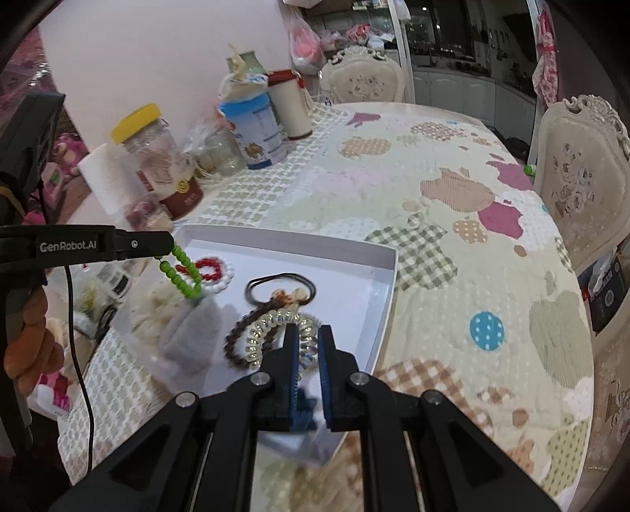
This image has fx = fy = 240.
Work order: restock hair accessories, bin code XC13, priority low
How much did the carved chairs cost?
Can't tell the chairs' price from a photo.
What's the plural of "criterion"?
Criteria
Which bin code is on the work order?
XC13
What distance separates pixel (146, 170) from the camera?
roughly 37.0 cm
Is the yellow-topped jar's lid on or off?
On.
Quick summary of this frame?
A black gripper is over a white tray of bracelets and hair ties on a cloth-covered dining table, with jars, ornate chairs and a kitchen behind.
